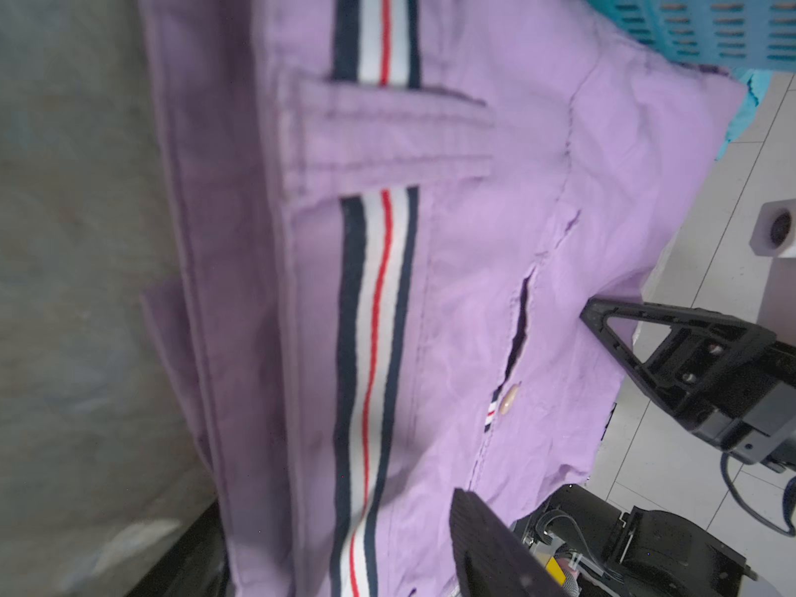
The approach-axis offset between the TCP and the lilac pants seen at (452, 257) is 0.02 m.
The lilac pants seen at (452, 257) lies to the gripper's right.
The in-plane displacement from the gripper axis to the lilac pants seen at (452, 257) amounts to 0.02 m to the right and 0.06 m up.
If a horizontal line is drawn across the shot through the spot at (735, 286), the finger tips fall below it.
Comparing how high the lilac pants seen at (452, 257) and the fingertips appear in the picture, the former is higher.
